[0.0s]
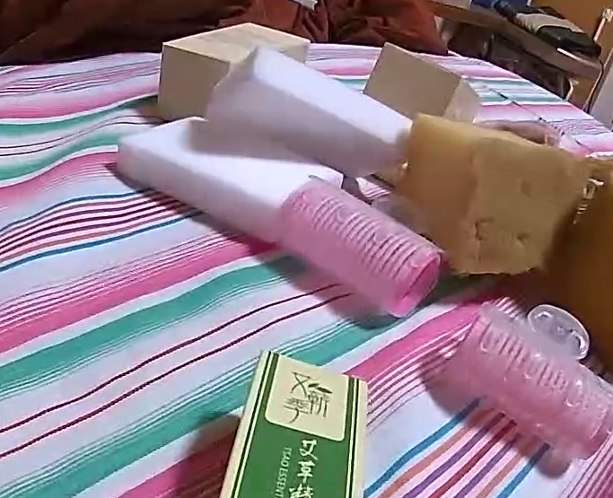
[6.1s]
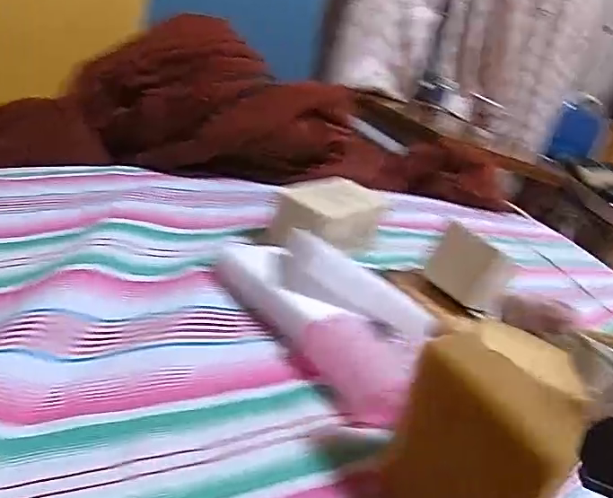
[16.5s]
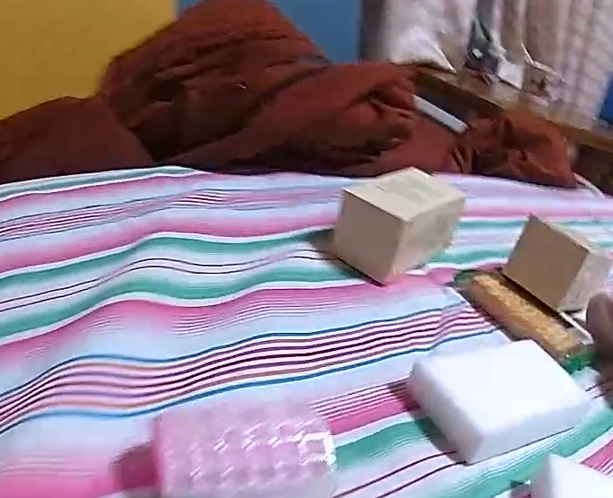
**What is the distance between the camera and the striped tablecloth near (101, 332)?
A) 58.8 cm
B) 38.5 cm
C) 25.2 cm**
C) 25.2 cm

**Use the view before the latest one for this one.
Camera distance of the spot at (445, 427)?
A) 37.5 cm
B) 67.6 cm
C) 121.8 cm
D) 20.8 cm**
D) 20.8 cm

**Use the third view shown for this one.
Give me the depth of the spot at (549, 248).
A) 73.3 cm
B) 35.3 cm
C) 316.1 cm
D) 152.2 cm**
B) 35.3 cm

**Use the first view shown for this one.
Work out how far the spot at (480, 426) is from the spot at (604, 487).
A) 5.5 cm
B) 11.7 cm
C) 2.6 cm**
A) 5.5 cm

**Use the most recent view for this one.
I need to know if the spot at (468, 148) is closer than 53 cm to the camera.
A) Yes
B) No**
B) No

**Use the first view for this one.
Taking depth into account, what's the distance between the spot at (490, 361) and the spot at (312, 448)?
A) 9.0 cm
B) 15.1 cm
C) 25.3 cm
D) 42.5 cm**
A) 9.0 cm

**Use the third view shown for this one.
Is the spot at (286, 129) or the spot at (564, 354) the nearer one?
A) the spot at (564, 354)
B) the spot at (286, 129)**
A) the spot at (564, 354)

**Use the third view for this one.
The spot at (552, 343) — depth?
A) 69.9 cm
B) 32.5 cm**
B) 32.5 cm

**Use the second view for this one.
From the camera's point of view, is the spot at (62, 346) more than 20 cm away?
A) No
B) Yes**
B) Yes

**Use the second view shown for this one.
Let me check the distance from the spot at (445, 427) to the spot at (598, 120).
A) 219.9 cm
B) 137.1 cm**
A) 219.9 cm

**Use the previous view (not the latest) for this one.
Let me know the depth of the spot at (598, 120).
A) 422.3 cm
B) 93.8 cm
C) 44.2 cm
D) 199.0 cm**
D) 199.0 cm

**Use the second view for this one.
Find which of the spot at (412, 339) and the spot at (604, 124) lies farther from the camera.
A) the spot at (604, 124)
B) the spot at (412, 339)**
A) the spot at (604, 124)

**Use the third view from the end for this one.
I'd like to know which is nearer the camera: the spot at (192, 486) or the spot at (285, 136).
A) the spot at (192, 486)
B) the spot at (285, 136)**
A) the spot at (192, 486)

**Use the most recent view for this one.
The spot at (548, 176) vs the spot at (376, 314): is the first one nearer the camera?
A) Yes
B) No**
B) No

